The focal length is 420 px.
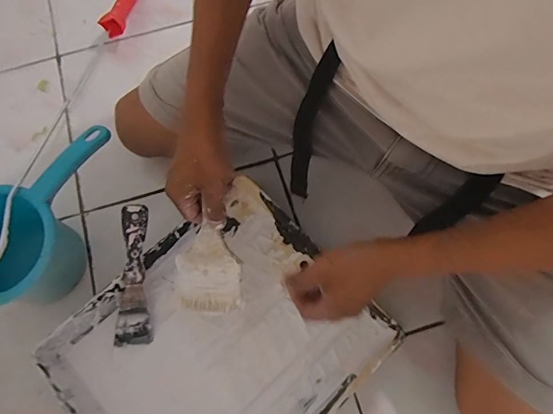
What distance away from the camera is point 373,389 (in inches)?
21.51

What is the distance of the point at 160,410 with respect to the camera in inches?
20.45

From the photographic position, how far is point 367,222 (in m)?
0.561

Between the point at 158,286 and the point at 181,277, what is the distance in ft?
0.354

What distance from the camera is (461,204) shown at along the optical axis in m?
0.388

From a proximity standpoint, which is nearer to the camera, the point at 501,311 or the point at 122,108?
the point at 501,311

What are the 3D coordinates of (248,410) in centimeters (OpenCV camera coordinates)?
(-3.4, 24.8, 51.2)

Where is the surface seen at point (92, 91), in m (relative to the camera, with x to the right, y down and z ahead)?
(-0.305, -0.192, 0.698)

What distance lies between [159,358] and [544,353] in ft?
1.411

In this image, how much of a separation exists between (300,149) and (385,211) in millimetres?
162

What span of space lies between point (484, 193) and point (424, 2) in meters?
0.194

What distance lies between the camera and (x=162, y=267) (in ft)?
1.846

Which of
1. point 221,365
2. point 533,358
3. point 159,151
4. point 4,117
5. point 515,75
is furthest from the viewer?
point 4,117

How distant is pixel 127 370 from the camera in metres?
0.534

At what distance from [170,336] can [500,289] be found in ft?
1.283

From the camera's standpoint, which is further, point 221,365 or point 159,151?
point 159,151

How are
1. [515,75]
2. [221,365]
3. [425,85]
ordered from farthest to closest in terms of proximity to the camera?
[221,365]
[425,85]
[515,75]

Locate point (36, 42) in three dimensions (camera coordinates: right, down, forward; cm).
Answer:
(-42.0, -28.8, 73.5)

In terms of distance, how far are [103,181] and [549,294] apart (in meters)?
0.590

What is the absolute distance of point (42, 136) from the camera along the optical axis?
26.68 inches

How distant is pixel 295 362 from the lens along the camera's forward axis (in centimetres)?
52.5

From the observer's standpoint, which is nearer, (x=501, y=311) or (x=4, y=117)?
(x=501, y=311)

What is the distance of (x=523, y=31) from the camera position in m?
0.217
